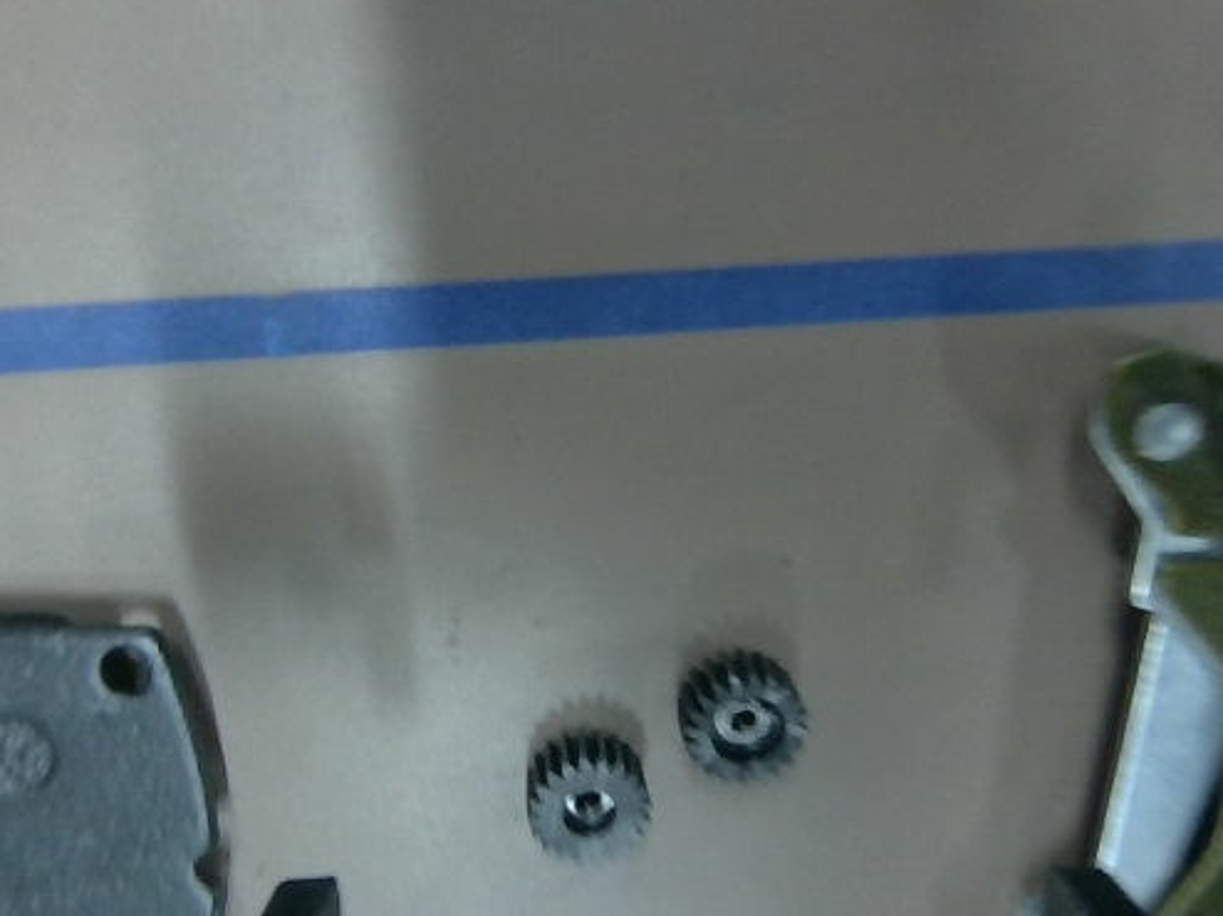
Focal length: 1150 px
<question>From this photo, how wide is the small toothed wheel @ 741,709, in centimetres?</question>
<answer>2.1 cm</answer>
